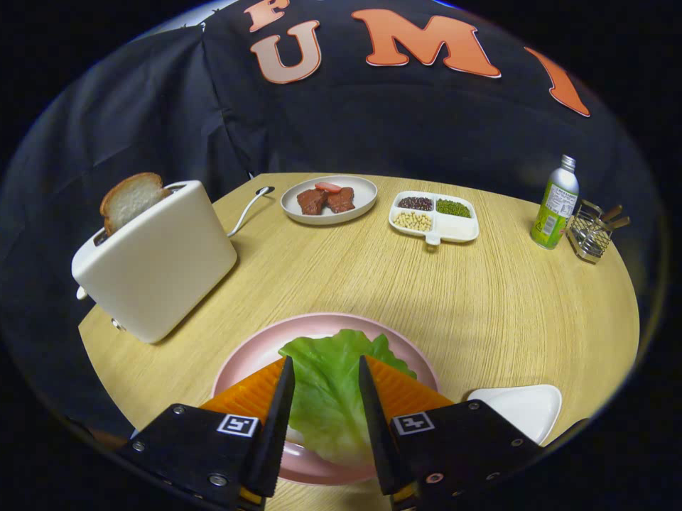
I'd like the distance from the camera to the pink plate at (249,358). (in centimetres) 19.5
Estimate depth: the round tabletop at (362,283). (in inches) 11.6
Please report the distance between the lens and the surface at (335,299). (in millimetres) 280
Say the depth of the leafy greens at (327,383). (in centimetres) 14.6
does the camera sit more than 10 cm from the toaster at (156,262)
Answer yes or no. Yes
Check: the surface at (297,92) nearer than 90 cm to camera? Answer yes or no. Yes
